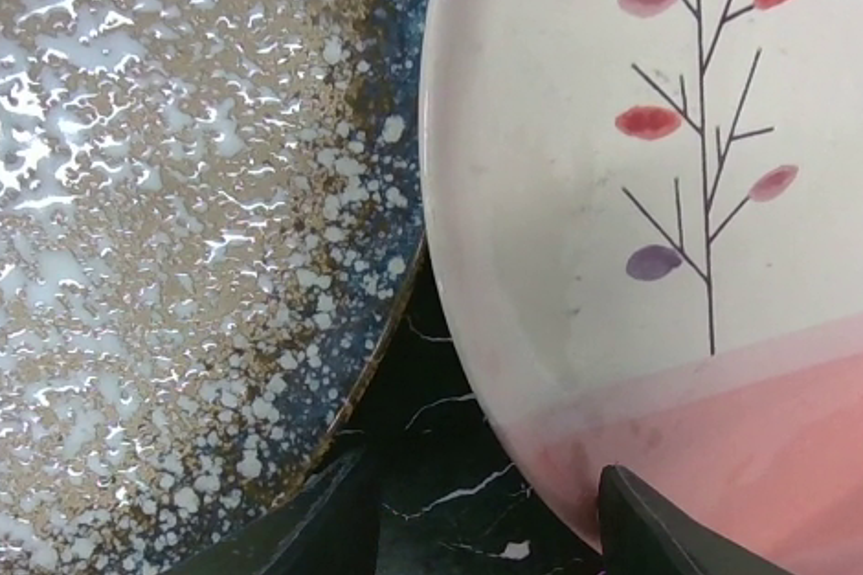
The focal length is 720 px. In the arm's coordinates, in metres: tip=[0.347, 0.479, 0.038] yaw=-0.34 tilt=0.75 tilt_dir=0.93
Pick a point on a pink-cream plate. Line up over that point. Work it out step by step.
Pink-cream plate: at (746, 179)
Spot straight below the gripper: (458, 452)
Error right in the picture: about 0.055 m
Error up in the picture: about 0.061 m
Picture right, in the arm's axes = (cos(yaw), sin(yaw)) = (cos(-0.34), sin(-0.34)) = (0.943, -0.333)
Picture up, in the arm's axes = (-sin(yaw), cos(yaw)) = (0.333, 0.943)
Move = error right * picture right + error up * picture up = 0.055 * (0.943, -0.333) + 0.061 * (0.333, 0.943) = (0.072, 0.039) m
New position = tip + move = (0.347, 0.479) + (0.072, 0.039) = (0.419, 0.518) m
Distance to move = sqrt(0.072^2 + 0.039^2) = 0.082 m
Lined up already (within 0.02 m)? 0.082 >= 0.02, so no
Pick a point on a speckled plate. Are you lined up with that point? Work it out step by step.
Speckled plate: at (158, 221)
Spot straight below the gripper: (458, 452)
Error right in the picture: about -0.060 m
Error up in the picture: about 0.052 m
Picture right, in the arm's axes = (cos(yaw), sin(yaw)) = (cos(-0.34), sin(-0.34)) = (0.943, -0.333)
Picture up, in the arm's axes = (-sin(yaw), cos(yaw)) = (0.333, 0.943)
Move = error right * picture right + error up * picture up = -0.060 * (0.943, -0.333) + 0.052 * (0.333, 0.943) = (-0.039, 0.069) m
New position = tip + move = (0.347, 0.479) + (-0.039, 0.069) = (0.308, 0.548) m
Distance to move = sqrt((-0.039)^2 + 0.069^2) = 0.079 m
Lined up (within 0.02 m)? 0.079 >= 0.02, so no
